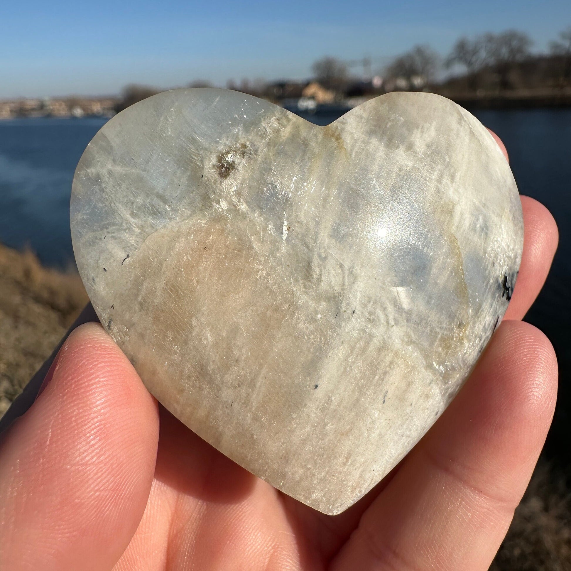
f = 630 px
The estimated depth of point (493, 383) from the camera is 3.6 inches.
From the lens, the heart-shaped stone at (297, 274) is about 3.5 inches away.
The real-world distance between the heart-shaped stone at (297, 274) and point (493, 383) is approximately 1.3 inches.
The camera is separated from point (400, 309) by 3.5 inches.
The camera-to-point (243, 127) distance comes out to 3.5 inches.
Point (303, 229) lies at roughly 3.5 inches from the camera.
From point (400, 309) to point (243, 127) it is 1.3 inches.
